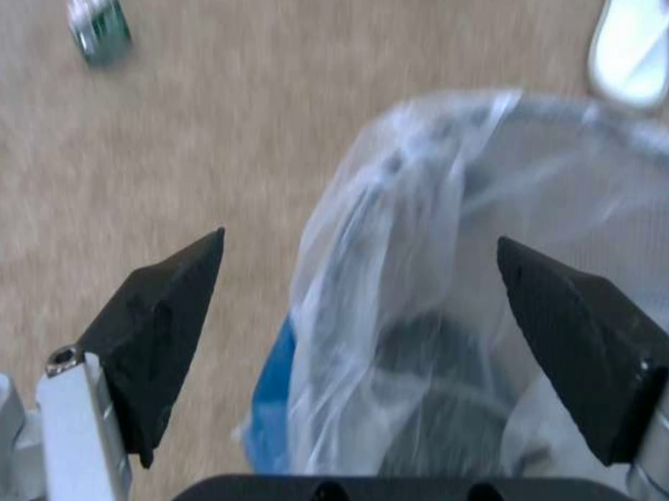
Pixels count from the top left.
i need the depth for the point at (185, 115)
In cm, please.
52.2 cm or so.
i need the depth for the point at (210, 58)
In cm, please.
I'd say 55.4 cm.
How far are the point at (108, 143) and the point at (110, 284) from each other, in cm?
Roughly 17.1 cm.
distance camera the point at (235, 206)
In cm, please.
Depth: 47.7 cm.
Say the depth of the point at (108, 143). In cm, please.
It's roughly 51.1 cm from the lens.
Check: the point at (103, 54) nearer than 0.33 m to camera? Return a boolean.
False
